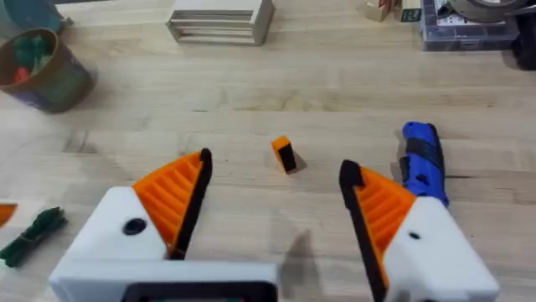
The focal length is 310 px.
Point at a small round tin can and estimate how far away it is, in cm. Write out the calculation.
Position in the image: (43, 71)
Edge pixels: (14, 97), (69, 48)
Span in the image = sqrt((69 - 14)^2 + (97 - 48)^2) = 74 px
Real span ≈ 12.6 cm
Depth = focal length * real span / span in the image = 310 * 12.6 / 74 = 52.8 cm
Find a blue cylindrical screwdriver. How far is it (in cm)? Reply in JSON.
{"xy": [422, 162], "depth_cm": 39.3}
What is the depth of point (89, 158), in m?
0.54
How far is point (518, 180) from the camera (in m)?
0.40
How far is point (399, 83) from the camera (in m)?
0.49
